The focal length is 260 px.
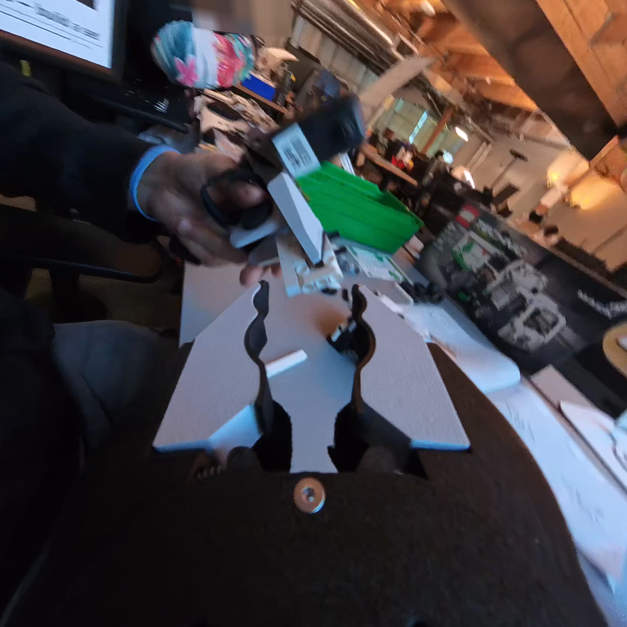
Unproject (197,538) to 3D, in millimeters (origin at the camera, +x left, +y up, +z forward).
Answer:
(19, -38, 44)

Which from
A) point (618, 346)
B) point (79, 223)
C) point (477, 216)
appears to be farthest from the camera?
point (477, 216)

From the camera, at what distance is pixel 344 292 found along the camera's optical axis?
0.423 metres

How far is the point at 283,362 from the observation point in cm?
26.1

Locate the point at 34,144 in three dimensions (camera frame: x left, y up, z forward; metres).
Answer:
(0.251, 0.152, 0.236)

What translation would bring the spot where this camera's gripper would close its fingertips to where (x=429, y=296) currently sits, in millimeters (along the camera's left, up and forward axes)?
(-246, 20, 403)

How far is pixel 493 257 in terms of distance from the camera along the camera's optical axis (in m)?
0.548

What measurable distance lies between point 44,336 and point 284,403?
241 mm

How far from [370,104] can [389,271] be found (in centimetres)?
94.3

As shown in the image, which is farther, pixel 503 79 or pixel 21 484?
pixel 503 79

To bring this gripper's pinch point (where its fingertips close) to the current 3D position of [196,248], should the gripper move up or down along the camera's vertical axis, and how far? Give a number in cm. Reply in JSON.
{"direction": "up", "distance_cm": 4.0}

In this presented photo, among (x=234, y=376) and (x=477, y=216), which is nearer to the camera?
(x=234, y=376)

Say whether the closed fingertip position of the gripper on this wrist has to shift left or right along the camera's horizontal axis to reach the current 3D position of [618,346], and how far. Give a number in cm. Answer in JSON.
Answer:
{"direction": "right", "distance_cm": 46.9}

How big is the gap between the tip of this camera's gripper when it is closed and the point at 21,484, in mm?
236

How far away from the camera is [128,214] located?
0.257m

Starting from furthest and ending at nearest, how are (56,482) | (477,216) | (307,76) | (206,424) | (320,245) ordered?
(307,76) → (477,216) → (56,482) → (320,245) → (206,424)

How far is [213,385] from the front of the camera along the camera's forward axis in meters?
0.077

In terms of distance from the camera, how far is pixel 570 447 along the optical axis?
373 mm

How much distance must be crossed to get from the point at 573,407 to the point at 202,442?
668 millimetres

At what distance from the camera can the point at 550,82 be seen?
4.090m

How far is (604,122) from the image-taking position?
463.1 cm

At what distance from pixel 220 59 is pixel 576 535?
1.105 m

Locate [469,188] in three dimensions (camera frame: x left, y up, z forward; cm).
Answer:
(-97.4, 78.0, 163.9)

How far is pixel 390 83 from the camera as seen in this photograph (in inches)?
42.99

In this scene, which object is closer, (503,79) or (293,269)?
(293,269)

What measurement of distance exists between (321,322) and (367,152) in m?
3.643

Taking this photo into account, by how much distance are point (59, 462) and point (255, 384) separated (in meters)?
0.255
